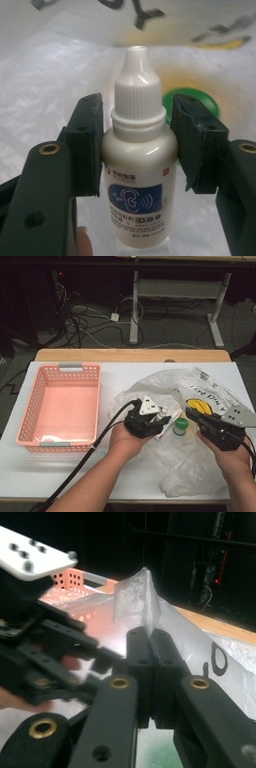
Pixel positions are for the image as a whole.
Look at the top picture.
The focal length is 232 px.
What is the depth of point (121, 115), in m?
0.077
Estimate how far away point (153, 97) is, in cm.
7.4
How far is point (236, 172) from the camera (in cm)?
6.1
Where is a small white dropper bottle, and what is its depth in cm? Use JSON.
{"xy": [139, 160], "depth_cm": 7.9}
